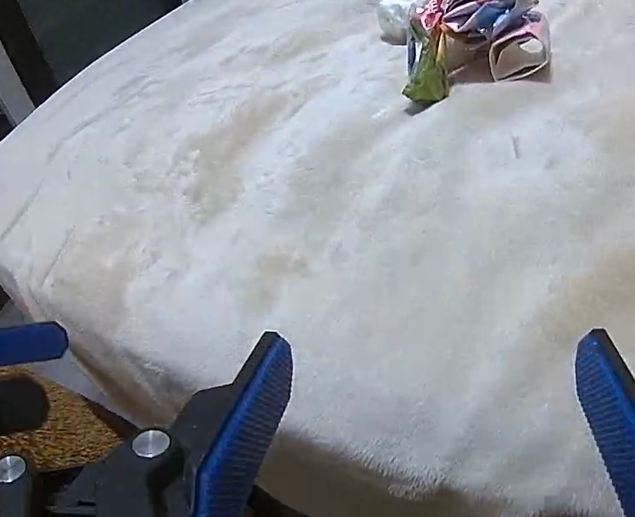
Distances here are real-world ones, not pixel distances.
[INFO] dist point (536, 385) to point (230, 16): 563mm
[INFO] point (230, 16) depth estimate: 581mm
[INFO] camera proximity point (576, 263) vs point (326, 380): point (576, 263)
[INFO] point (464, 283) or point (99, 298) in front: point (464, 283)
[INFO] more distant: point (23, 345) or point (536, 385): point (23, 345)
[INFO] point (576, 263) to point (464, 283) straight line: 47mm
